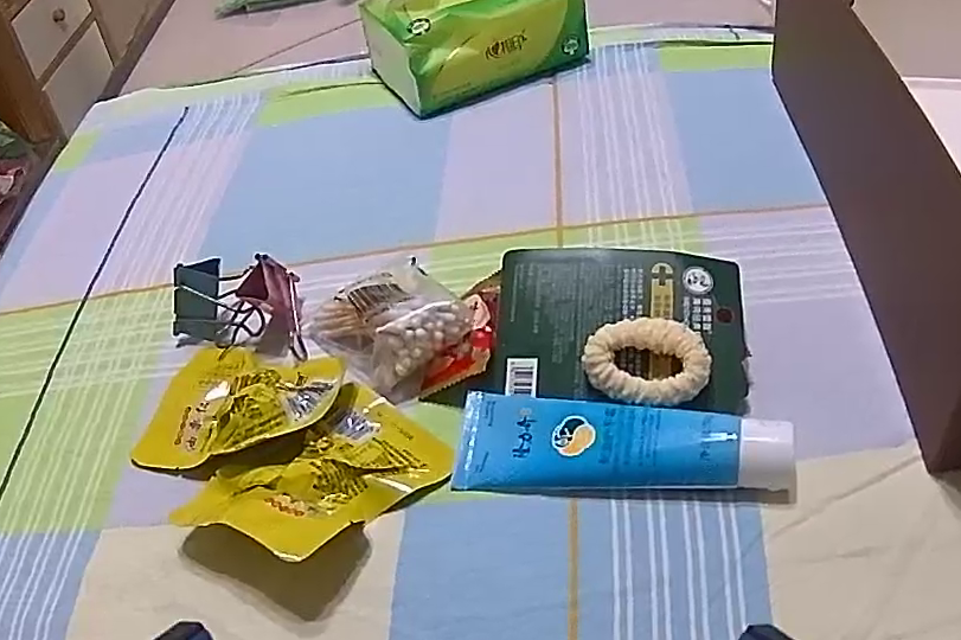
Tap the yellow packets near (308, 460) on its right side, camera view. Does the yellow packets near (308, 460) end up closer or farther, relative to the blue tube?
farther
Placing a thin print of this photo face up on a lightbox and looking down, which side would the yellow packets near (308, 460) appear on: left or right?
left
